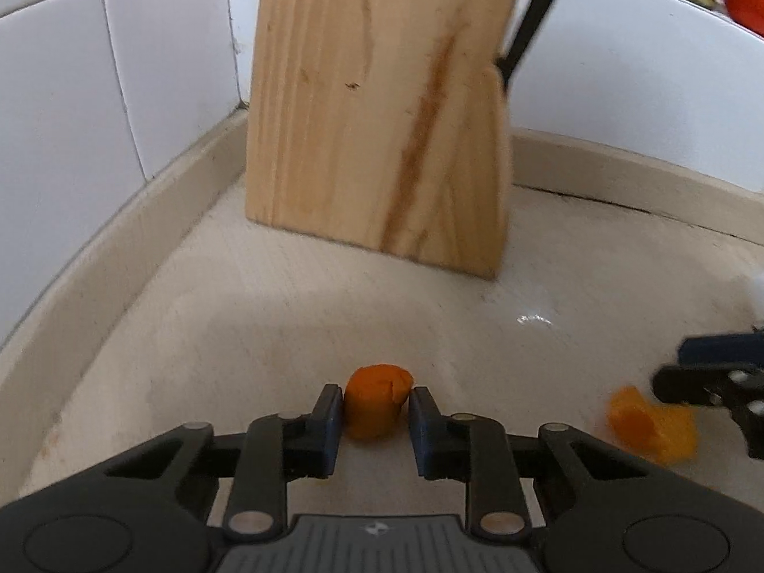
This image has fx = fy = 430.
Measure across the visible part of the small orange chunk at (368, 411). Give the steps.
Actual size ≈ 3.1 cm
Edge pixels: (357, 441), (388, 364)
Size in the image = √((388 − 357)² + (441 − 364)²) = 83 px
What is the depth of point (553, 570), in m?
0.047
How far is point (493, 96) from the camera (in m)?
0.162
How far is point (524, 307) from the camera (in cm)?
20.7
